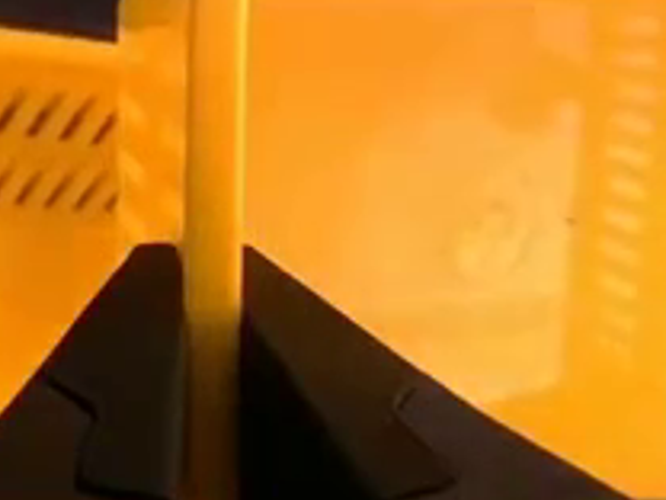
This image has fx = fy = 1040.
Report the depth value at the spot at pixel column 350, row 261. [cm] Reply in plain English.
From the look of it, the spot at pixel column 350, row 261 is 18.4 cm from the camera.
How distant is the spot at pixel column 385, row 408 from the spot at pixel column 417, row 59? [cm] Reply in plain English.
distance from the spot at pixel column 417, row 59 to the spot at pixel column 385, row 408 is roughly 11.6 cm
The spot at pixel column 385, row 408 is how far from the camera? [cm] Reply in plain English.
From where the picture was taken, the spot at pixel column 385, row 408 is about 7.6 cm away.
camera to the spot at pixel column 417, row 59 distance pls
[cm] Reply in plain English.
Along the camera's viewing axis, the spot at pixel column 417, row 59 is 18.3 cm out.
